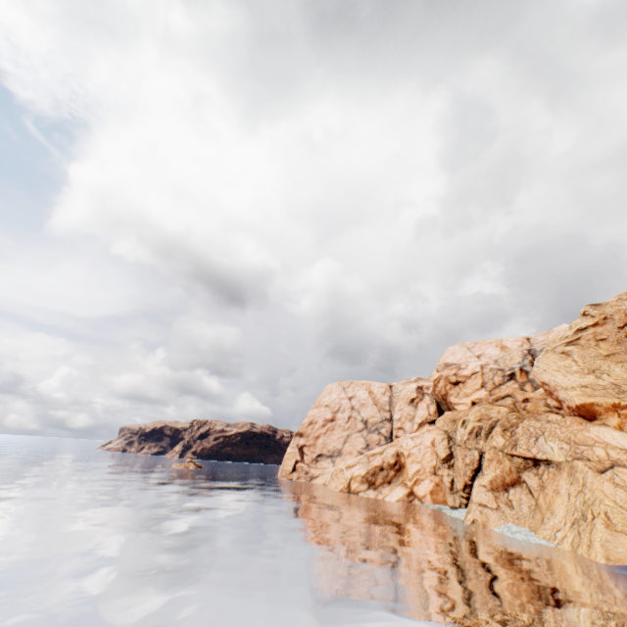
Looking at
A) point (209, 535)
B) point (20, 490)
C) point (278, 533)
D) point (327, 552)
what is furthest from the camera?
point (20, 490)

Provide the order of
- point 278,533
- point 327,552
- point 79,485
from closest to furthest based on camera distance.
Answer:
point 327,552, point 278,533, point 79,485

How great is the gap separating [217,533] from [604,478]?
127 ft

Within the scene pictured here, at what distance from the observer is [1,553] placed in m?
19.0

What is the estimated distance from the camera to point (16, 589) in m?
14.8

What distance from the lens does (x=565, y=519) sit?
102 feet

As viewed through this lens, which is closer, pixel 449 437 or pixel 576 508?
pixel 576 508

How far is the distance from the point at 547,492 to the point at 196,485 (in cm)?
5025

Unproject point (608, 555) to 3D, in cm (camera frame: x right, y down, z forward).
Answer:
(2453, 2013, 2603)

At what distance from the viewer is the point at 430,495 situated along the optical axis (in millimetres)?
50344

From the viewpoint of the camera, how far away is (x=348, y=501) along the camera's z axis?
47656mm

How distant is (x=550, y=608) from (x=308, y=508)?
27869mm

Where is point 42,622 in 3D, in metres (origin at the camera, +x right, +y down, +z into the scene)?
(-10.66, 12.16, 12.34)

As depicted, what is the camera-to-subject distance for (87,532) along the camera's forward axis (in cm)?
2391

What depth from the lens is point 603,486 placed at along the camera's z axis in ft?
103

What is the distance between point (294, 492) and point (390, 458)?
18.6m

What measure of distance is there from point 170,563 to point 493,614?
18.0m

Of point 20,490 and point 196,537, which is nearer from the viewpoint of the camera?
point 196,537

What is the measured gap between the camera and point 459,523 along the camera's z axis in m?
37.0

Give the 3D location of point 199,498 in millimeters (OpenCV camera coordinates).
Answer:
(-15029, 24317, 41281)

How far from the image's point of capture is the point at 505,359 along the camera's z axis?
215 feet

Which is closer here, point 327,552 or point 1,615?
point 1,615

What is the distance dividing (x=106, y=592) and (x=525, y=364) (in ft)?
225
